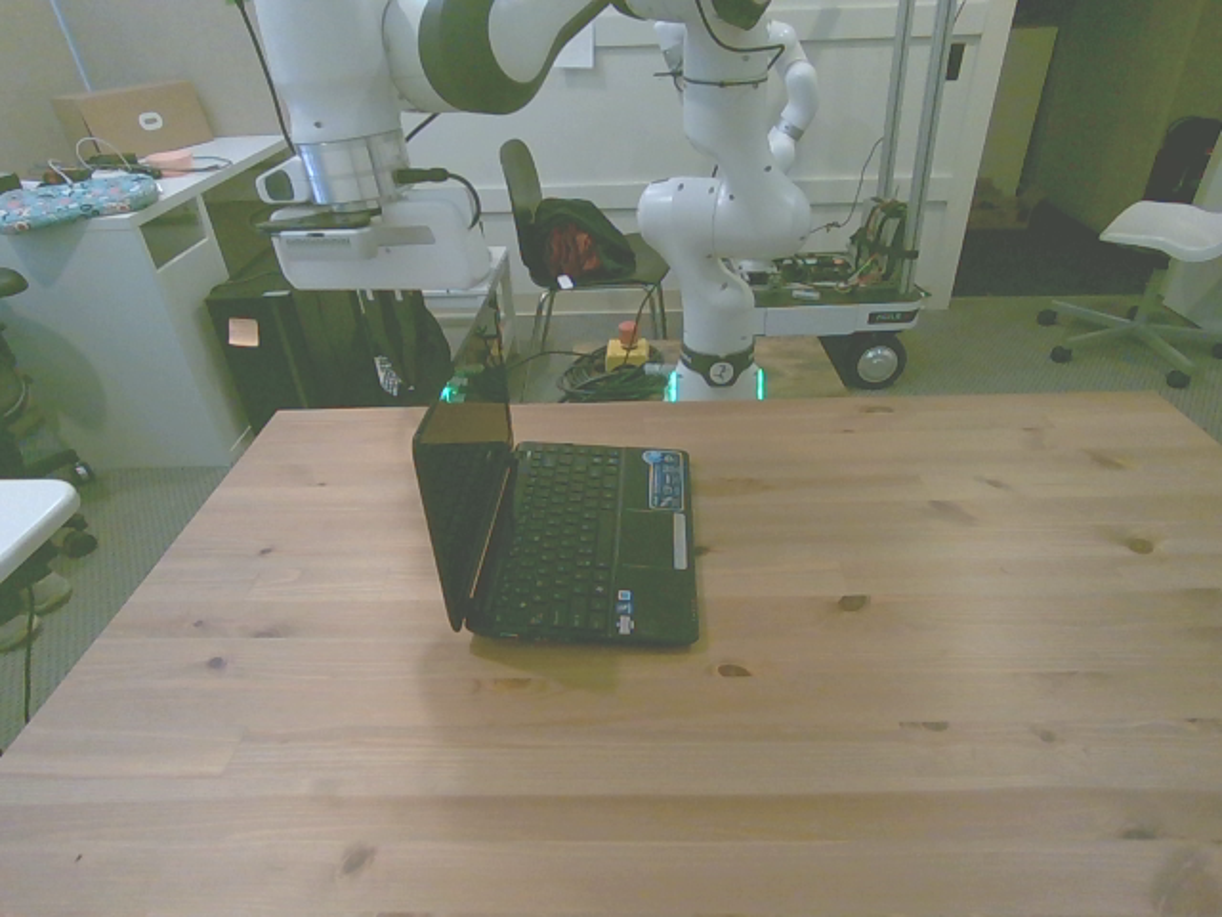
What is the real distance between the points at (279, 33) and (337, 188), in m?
0.109
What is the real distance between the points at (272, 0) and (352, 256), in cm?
19.2
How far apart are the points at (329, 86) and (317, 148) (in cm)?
4.5
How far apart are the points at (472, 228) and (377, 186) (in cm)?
8.0
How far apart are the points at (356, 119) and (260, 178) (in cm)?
11.2
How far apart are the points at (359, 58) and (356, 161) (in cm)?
7.2
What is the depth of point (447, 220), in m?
0.601
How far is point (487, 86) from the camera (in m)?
0.563
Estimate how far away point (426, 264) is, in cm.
62.8
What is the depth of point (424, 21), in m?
0.550
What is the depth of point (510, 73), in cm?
56.2
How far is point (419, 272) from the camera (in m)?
0.635
